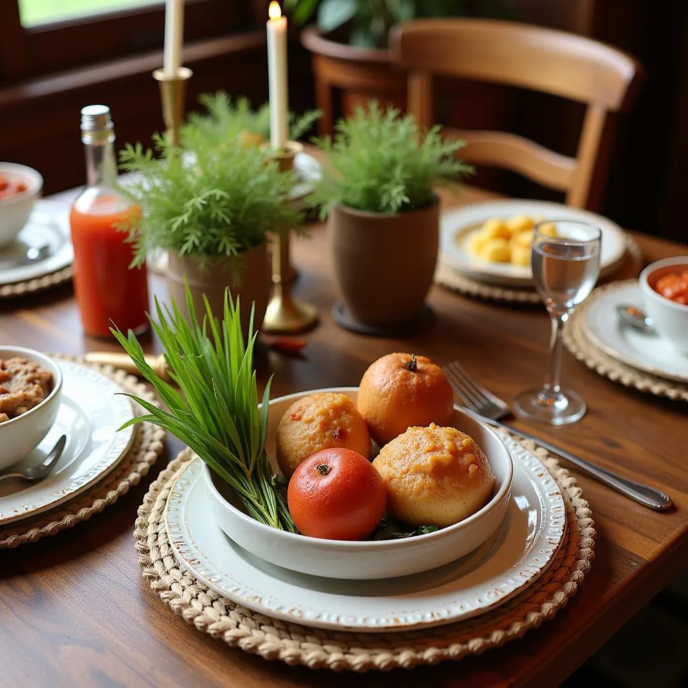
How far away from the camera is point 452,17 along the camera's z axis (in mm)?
2738

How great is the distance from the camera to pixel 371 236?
43.9 inches

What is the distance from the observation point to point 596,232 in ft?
3.28

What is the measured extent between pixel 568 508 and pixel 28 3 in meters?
2.29

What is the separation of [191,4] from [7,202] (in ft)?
5.92

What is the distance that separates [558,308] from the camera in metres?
0.99

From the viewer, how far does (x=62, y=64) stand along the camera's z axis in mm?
2568

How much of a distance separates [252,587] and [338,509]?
0.09m

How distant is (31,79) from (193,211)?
5.82ft

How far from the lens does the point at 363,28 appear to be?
2.85 metres

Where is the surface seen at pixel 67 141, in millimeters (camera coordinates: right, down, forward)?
(-804, -589, 2531)

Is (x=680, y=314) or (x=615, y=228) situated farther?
(x=615, y=228)

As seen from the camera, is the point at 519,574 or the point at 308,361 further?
the point at 308,361

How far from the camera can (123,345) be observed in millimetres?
742

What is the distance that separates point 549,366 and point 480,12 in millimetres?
2100

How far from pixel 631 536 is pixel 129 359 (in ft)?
1.99

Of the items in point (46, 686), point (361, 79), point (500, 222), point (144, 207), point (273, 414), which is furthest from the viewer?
point (361, 79)

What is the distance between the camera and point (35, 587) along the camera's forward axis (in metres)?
0.74

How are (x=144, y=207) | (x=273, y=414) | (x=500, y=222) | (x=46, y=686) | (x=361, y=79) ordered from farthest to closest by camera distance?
1. (x=361, y=79)
2. (x=500, y=222)
3. (x=144, y=207)
4. (x=273, y=414)
5. (x=46, y=686)

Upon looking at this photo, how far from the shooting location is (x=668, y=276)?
1103 mm

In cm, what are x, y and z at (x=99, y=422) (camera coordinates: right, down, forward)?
(-26, 8, 93)

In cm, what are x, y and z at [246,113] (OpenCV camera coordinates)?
(-16, -39, 147)

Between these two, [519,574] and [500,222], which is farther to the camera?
[500,222]
